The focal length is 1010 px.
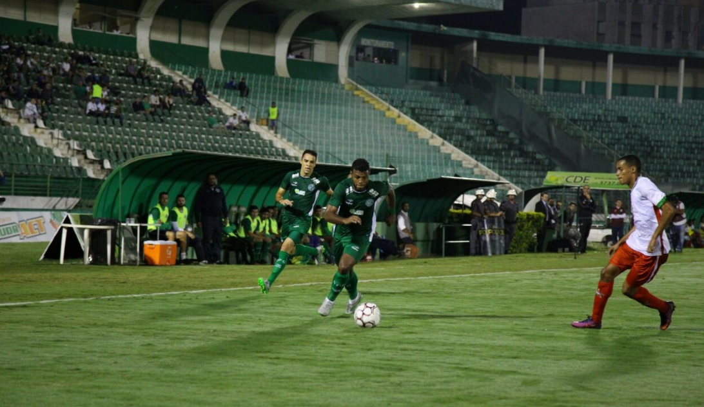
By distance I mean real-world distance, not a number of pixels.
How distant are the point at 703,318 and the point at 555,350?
4.03m

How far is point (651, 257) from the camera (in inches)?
417

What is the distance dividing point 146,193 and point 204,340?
44.9ft

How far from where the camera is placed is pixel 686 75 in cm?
6781

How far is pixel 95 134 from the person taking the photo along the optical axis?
34750 millimetres

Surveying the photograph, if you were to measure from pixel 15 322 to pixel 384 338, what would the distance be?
3.98 metres

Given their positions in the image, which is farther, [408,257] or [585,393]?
[408,257]

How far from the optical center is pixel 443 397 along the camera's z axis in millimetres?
6867

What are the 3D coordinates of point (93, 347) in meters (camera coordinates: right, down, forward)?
(-2.28, 1.27, 8.88)

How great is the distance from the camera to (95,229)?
21.2 meters

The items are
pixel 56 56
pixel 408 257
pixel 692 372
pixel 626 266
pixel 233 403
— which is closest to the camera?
pixel 233 403

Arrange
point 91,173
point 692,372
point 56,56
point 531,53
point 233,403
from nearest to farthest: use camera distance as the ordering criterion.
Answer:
1. point 233,403
2. point 692,372
3. point 91,173
4. point 56,56
5. point 531,53

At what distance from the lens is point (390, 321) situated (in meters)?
11.4

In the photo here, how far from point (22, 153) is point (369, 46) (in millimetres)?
28357

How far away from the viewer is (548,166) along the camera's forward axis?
49375 mm

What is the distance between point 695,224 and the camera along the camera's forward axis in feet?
137

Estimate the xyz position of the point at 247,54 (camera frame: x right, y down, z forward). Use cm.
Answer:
(-532, -756, 5106)

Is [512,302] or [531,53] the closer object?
[512,302]

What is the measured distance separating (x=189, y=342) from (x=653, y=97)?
61580 millimetres

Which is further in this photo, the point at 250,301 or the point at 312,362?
the point at 250,301

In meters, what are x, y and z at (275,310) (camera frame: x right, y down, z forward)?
(-0.94, 1.32, 12.38)

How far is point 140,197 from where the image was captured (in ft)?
74.3

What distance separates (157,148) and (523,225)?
13.3 m
